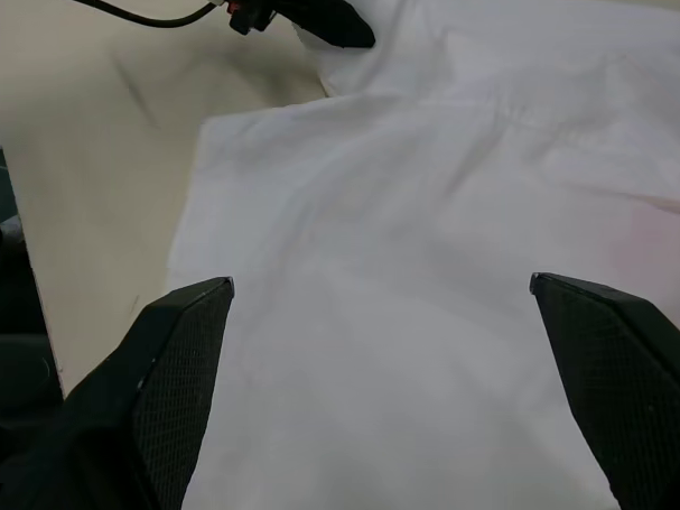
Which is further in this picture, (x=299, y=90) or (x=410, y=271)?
(x=299, y=90)

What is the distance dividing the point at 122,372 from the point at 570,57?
1.173 ft

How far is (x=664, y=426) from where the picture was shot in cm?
6.2

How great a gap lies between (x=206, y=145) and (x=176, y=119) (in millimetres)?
40

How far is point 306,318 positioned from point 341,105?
0.15m

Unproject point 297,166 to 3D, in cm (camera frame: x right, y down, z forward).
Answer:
(-2.6, -5.4, 27.0)

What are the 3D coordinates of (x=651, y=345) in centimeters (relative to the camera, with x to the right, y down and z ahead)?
(4.6, 1.4, 6.5)

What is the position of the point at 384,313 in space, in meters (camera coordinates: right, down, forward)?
(0.022, 0.029, 0.222)

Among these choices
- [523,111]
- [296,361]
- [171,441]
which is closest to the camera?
[171,441]

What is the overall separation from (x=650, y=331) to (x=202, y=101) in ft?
1.02

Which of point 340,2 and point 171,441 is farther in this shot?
point 340,2

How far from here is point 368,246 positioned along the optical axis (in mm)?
239

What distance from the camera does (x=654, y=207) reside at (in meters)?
0.25

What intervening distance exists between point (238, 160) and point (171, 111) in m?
0.08

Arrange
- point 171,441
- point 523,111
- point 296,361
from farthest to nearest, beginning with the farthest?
1. point 523,111
2. point 296,361
3. point 171,441

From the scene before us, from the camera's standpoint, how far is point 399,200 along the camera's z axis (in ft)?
0.83

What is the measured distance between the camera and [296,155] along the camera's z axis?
275 millimetres

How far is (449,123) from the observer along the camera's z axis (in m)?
0.28

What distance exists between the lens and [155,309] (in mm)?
75

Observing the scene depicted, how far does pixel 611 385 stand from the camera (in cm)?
7.3

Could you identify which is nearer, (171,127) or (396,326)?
(396,326)

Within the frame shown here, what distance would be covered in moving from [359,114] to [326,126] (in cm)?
2.3

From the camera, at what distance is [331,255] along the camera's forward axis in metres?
0.24
